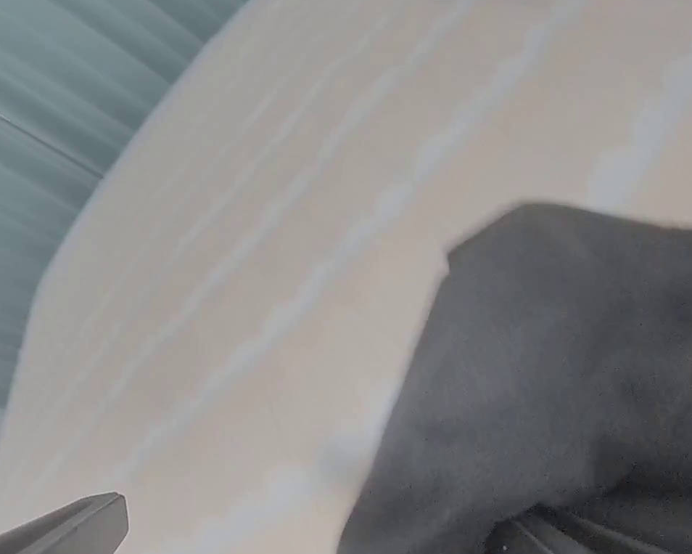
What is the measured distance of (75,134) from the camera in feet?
3.47

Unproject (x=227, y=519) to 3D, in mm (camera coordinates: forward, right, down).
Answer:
(144, -51, 110)

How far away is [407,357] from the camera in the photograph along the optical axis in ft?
0.44

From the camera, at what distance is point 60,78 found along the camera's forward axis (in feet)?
3.05

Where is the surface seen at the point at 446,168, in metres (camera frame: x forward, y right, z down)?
(0.165, 0.045, -0.048)

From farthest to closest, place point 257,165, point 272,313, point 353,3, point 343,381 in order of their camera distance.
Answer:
point 353,3
point 257,165
point 272,313
point 343,381

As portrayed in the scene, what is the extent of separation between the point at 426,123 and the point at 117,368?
0.30m

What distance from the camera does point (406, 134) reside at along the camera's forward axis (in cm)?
19.2

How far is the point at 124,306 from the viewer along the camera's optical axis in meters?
0.33

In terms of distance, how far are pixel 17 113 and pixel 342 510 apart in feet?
4.90

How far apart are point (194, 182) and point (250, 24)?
436 millimetres

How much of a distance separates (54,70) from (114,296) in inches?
43.48

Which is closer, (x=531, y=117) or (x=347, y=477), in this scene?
(x=347, y=477)

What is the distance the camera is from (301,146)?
0.25m

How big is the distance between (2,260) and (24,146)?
20.67 inches

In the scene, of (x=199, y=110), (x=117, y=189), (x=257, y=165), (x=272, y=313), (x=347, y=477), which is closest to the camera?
(x=347, y=477)

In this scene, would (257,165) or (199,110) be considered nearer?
(257,165)

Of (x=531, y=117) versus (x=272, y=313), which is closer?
(x=531, y=117)

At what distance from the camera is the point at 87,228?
724 mm

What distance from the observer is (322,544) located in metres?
0.12

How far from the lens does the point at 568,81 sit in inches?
5.72

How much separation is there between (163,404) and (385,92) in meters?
0.24

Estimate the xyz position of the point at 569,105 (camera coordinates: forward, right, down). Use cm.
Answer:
(14.0, 9.4, -7.1)
